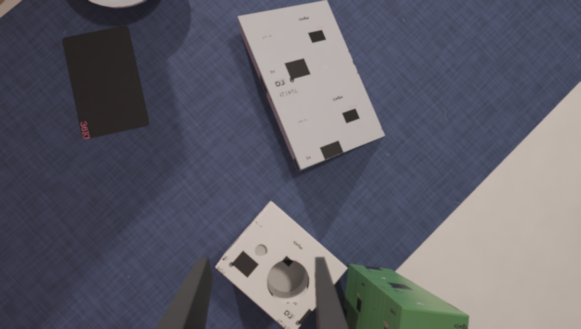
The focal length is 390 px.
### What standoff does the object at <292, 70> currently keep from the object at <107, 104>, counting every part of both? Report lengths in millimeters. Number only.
89

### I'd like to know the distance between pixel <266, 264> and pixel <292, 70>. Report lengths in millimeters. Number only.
151

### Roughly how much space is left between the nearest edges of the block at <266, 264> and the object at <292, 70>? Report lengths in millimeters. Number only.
33

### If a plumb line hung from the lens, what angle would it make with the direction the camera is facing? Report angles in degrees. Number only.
6

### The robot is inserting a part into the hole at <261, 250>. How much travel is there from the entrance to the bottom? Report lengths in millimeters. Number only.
4

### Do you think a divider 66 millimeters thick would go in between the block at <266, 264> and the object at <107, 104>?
Yep

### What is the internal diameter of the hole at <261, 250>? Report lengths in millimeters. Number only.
8

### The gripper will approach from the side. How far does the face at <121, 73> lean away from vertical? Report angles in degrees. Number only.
90

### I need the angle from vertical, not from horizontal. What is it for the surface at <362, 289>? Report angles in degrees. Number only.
0

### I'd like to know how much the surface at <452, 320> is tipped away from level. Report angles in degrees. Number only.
0

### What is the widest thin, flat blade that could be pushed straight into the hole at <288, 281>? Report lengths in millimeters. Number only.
28

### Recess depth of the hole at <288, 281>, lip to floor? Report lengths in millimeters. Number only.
30

